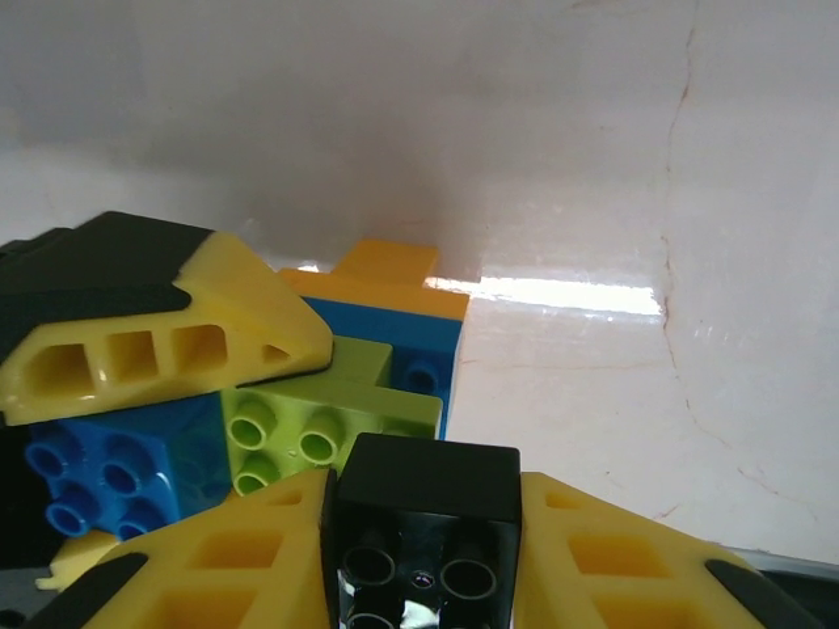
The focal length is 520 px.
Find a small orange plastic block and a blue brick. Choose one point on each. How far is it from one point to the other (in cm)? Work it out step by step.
Small orange plastic block: pixel (383, 274), depth ≈ 17.7 cm
Blue brick: pixel (129, 472), depth ≈ 9.6 cm
Gap across the image ≈ 6.1 cm
Depth gap = 17.7 - 9.6 = 8.1 cm
Straight-line distance = sqrt(gap across the image^2 + depth gap^2) = sqrt(6.1^2 + 8.1^2) = 10.1 cm
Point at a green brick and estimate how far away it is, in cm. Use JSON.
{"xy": [290, 426], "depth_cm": 10.9}
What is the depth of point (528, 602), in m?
0.072
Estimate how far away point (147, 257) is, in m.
0.106
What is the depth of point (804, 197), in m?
0.166
